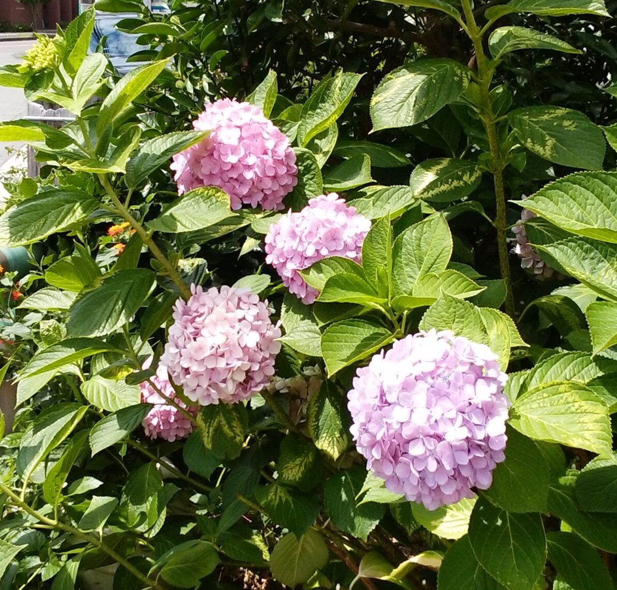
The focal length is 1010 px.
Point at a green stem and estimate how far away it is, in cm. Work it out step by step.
Position in the image: (146, 238)
Endpoints: (98, 175), (189, 296)
Size in the image = sqrt((189 - 98)^2 + (296 - 175)^2) = 151 px
Real size: about 18.2 cm
Depth = focal length * real size / size in the image = 1010 * 18.2 / 151 = 121.7 cm
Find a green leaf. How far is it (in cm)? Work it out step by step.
Position in the image: (564, 416)
Endpoints: (513, 404), (610, 428)
Size in the image = sqrt((610 - 513)^2 + (428 - 404)^2) = 100 px
Real size: about 8.9 cm
Depth = focal length * real size / size in the image = 1010 * 8.9 / 100 = 89.9 cm
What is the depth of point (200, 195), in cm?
118.3
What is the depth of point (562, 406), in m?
0.91
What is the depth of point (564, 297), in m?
1.20
